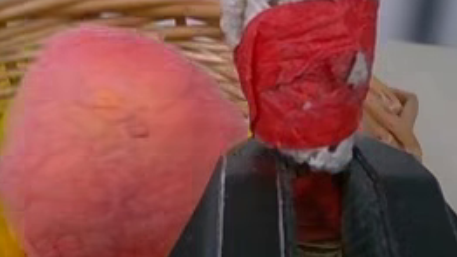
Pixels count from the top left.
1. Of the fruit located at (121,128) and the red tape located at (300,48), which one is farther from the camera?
fruit
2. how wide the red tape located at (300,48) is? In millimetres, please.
16
